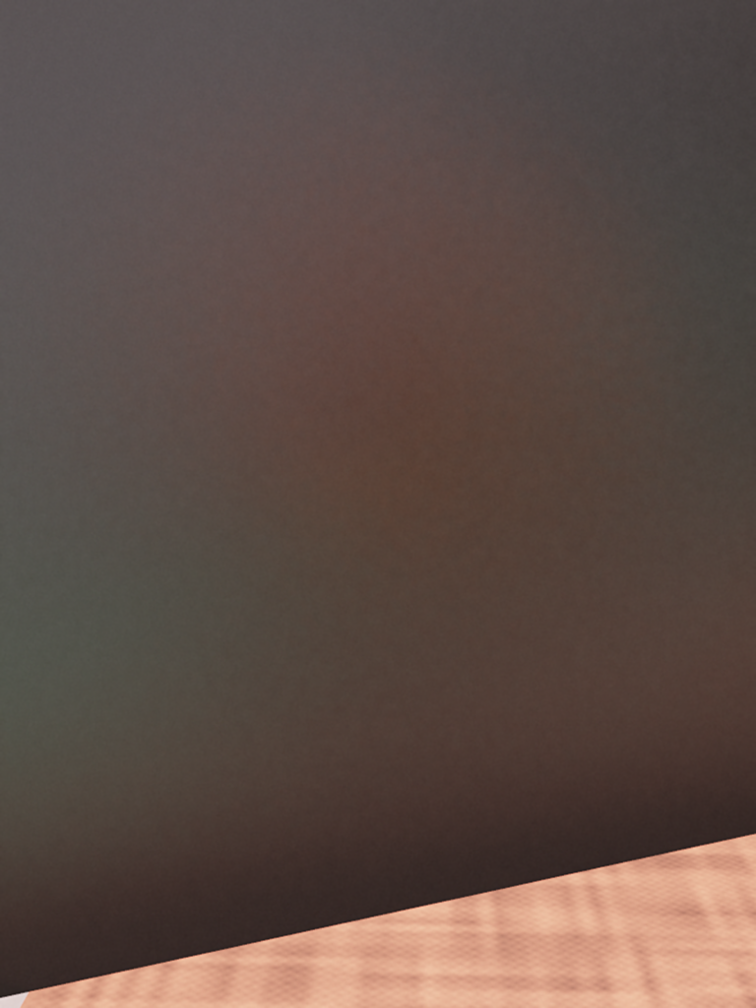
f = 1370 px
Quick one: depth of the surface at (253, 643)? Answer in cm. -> ~13.5 cm
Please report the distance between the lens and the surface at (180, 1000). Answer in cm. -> ~12.8 cm
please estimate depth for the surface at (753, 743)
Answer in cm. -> ~16.6 cm
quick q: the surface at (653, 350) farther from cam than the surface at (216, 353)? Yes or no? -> Yes
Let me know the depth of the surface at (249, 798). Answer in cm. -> ~13.8 cm
